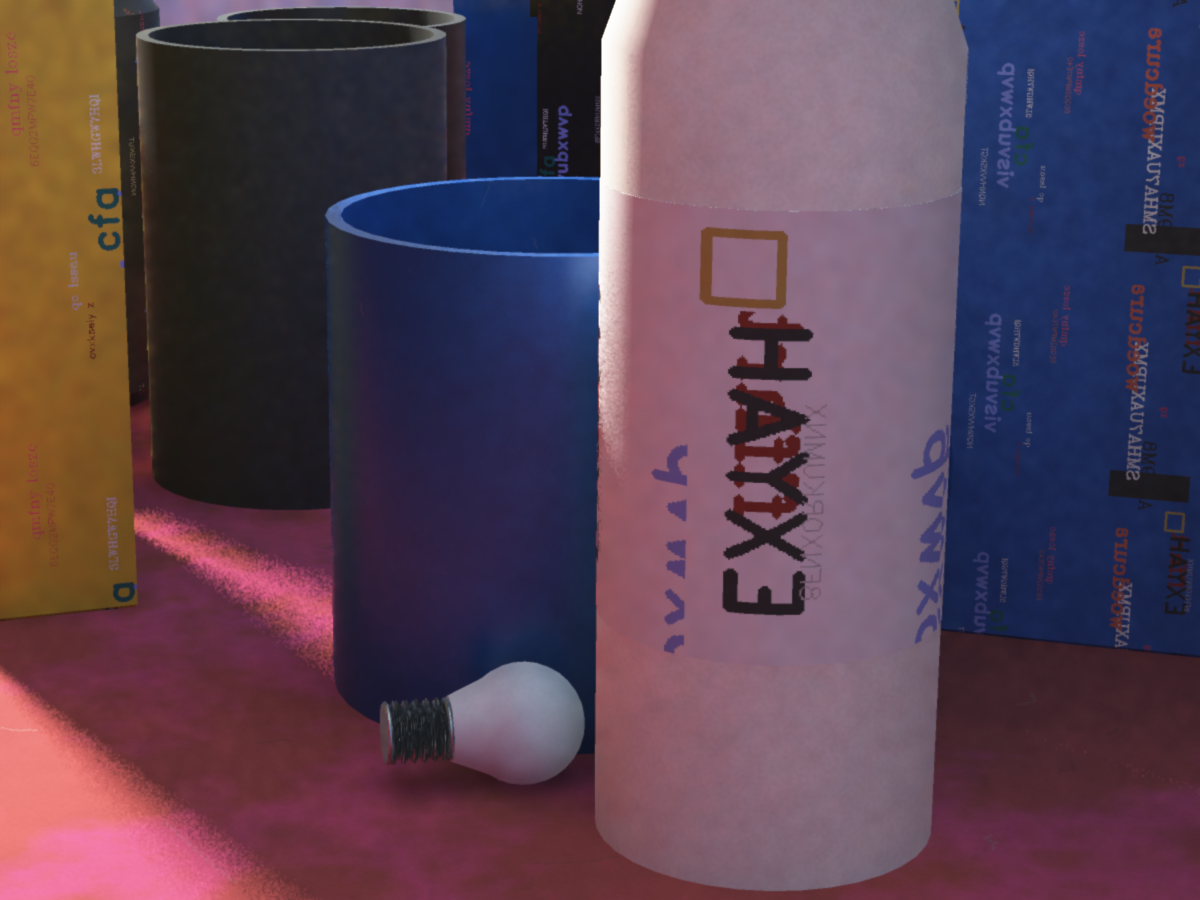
**I need the actual distance from the bulb at [492, 725] to the mug at [261, 231], not the on-screen one.**
Around 8.0 inches, point to point.

**Say how far point [1156, 486] is from point [751, 627].**
Close to 5.9 inches.

**Tell me whether the mug at [261, 231] is closer to the camera than the bulb at [492, 725]. (Y/N)**
N

**How far does point [341, 375] lie from the point of view of this shot?**
19.3 inches from the camera.

**Quick one: depth of point [792, 598]?**
16.2 inches or so.

**Point [1156, 486] or point [751, 627]: which one is farther away from the camera?**
Looks like point [1156, 486].

**What's the distance to point [1045, 255] from the camera position?**
Estimated at 20.7 inches.

